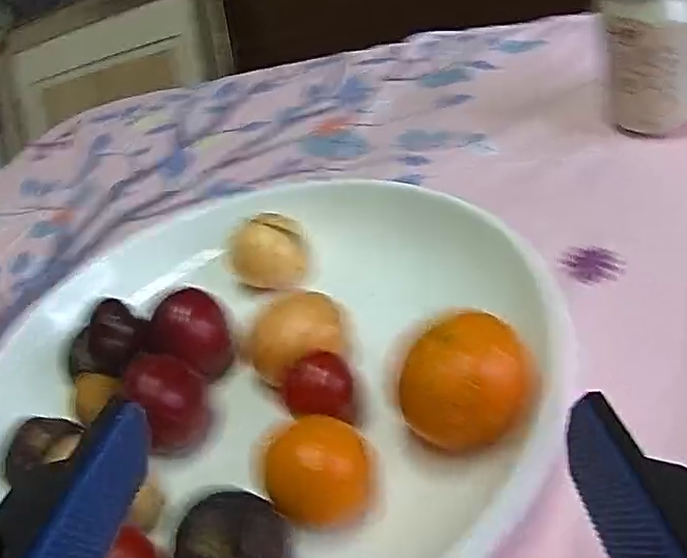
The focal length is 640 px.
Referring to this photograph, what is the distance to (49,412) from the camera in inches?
11.06

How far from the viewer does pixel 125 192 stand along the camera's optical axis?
0.477m

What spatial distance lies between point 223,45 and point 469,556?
1171 mm

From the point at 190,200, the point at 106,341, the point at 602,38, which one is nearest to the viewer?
the point at 106,341

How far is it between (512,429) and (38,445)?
18.3 centimetres

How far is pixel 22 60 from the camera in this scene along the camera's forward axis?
1.301 meters

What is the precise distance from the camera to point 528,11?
1013mm

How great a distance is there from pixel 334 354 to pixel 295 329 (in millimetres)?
25

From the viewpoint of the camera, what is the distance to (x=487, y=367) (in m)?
0.195

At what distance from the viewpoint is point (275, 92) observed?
0.555 m

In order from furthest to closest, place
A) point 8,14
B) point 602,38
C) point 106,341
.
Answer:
1. point 8,14
2. point 602,38
3. point 106,341

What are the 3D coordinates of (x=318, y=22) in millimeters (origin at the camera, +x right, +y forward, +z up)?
(-49, 1122, 475)

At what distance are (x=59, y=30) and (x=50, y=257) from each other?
1045mm

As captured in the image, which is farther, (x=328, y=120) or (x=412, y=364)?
(x=328, y=120)

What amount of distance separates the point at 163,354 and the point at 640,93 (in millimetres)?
296

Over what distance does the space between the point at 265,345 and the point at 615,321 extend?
0.473ft

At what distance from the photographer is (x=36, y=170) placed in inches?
23.35

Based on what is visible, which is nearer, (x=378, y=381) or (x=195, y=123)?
(x=378, y=381)

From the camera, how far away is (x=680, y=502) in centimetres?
7.9

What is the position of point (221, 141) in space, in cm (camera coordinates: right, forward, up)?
(-9.9, 50.4, 11.0)

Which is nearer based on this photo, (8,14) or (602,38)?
(602,38)

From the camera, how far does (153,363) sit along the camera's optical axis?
0.783ft

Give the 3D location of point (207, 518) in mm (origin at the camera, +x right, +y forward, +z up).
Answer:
(-43, 189, -76)
